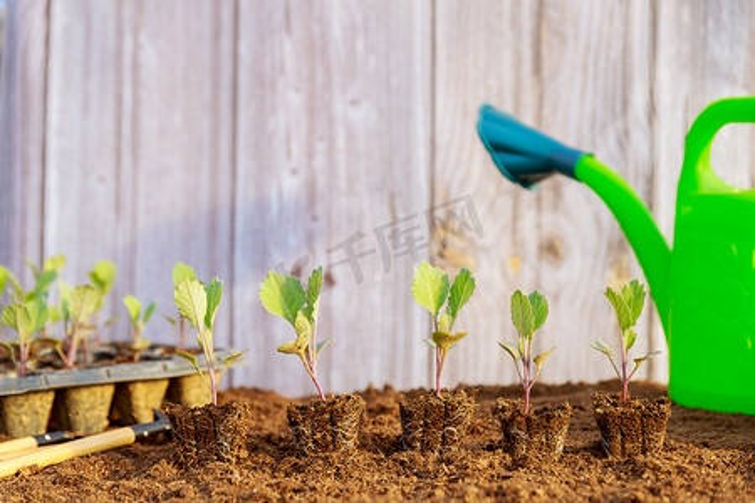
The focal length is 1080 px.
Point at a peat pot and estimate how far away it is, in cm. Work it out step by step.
Pixel: (435, 421)
Edges: (401, 431), (473, 408)
Span in the image = √((473 - 401)² + (431 - 408)²) = 76 px
True span ≈ 4.7 cm
Distance from the camera = focal length · true span / span in the image = 1080 · 4.7 / 76 = 66.8 cm
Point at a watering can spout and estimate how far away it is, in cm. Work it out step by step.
Pixel: (583, 166)
Edges: (482, 108), (668, 264)
Span in the image = √((668 - 482)² + (264 - 108)²) = 243 px
True span ≈ 19.7 cm
Distance from the camera = focal length · true span / span in the image = 1080 · 19.7 / 243 = 87.6 cm
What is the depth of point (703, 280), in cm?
76.1
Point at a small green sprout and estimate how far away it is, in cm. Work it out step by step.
Pixel: (433, 300)
Edges: (438, 267), (438, 396)
Span in the image = 396 - 267 = 129 px
True span ≈ 8.1 cm
Distance from the camera = focal length · true span / span in the image = 1080 · 8.1 / 129 = 67.8 cm
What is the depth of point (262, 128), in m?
1.067
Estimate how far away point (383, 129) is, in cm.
106.6
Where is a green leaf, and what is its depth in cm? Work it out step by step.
Pixel: (430, 287)
Edges: (425, 260), (435, 317)
Span in the image = √((435 - 425)² + (317 - 260)²) = 58 px
True span ≈ 3.6 cm
Distance from the camera = focal length · true span / span in the image = 1080 · 3.6 / 58 = 67.0 cm
